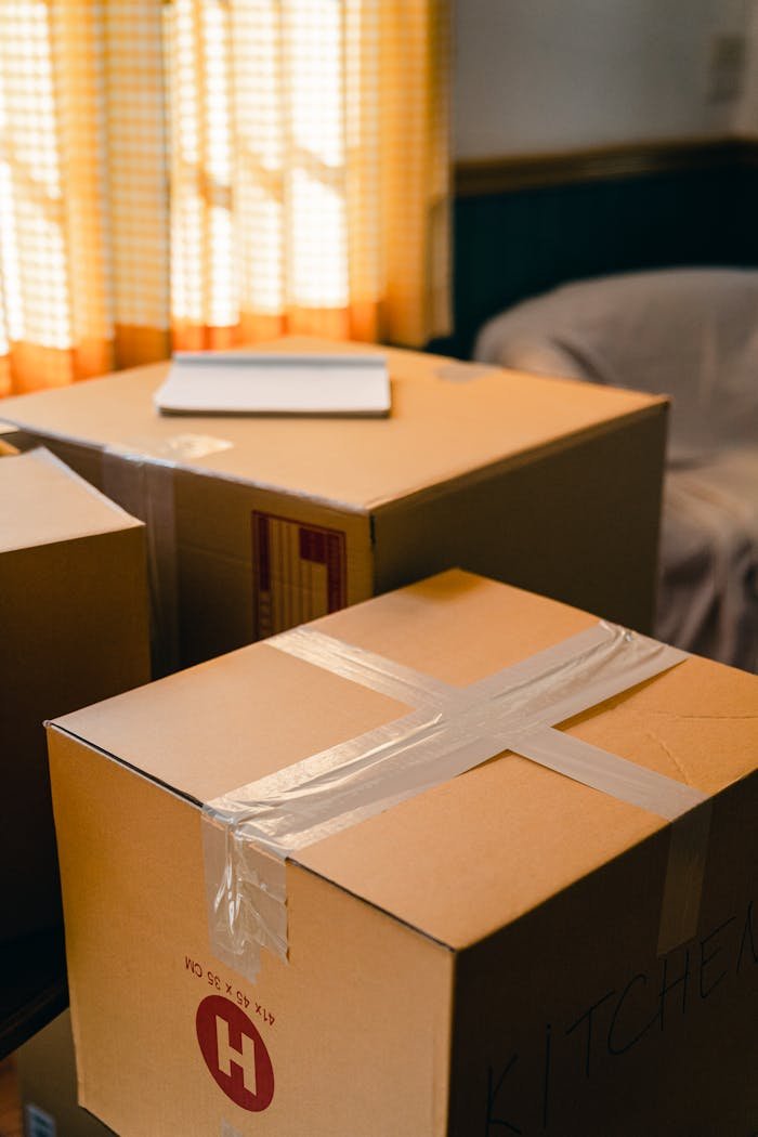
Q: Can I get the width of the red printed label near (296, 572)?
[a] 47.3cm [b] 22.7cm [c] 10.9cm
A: c
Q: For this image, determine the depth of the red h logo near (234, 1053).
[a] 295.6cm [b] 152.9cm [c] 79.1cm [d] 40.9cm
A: b
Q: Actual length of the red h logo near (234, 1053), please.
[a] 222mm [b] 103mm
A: b
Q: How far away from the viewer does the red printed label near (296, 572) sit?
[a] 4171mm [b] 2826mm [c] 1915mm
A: c
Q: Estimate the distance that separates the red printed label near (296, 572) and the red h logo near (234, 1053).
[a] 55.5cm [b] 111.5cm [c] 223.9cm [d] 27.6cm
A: a
